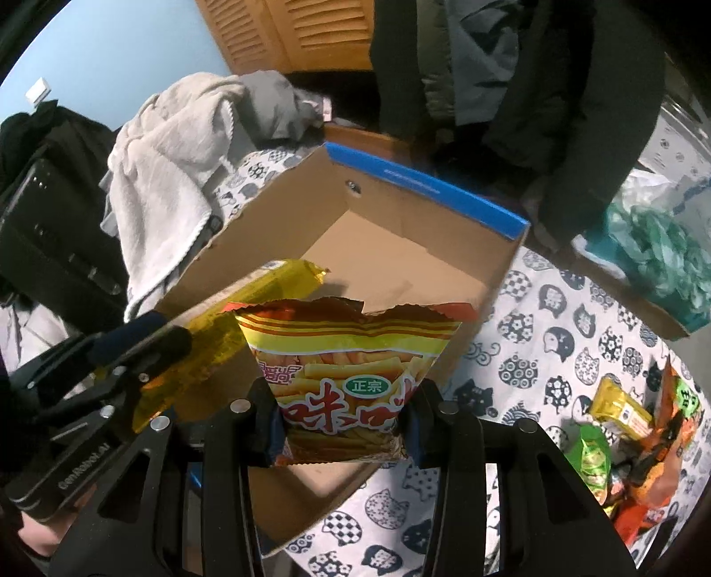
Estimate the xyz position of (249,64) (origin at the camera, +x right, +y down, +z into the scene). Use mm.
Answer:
(-333, -790, 690)

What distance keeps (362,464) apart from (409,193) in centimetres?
26.0

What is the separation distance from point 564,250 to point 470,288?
0.805 feet

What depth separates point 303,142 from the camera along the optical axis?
762 millimetres

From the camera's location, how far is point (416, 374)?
0.078 m

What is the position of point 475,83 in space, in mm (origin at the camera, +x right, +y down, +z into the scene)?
(226, -352, 335)

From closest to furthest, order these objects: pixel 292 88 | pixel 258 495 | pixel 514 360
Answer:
pixel 258 495 → pixel 514 360 → pixel 292 88

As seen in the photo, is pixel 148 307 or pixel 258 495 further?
pixel 148 307

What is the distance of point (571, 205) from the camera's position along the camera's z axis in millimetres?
273

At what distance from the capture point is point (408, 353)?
7.4cm

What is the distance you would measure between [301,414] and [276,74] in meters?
0.867

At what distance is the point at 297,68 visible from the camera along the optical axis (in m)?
0.615

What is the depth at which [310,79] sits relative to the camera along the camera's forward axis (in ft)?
2.355

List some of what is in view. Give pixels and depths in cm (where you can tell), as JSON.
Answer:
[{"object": "box", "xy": [400, 231], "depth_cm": 31.6}, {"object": "yellow-and-red chip bag", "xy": [342, 355], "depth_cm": 7.5}, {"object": "cat-print cloth", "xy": [556, 320], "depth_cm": 22.2}, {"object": "gold pack", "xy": [249, 302]}]

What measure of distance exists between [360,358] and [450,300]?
0.750 ft

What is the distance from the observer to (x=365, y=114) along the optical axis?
0.778 meters

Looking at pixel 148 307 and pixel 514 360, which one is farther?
pixel 148 307

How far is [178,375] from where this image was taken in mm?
136
